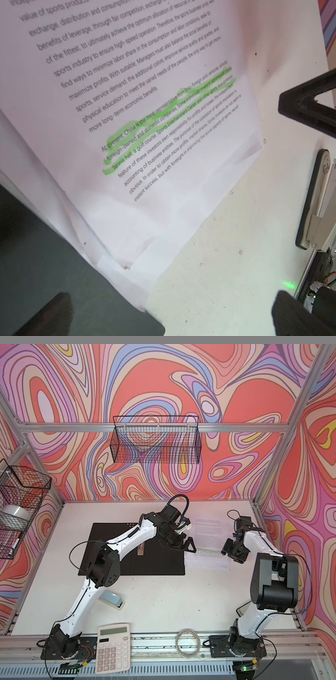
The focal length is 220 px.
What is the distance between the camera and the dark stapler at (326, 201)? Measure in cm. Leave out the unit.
33.2
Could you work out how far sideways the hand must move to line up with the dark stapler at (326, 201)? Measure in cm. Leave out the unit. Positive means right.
+24.6
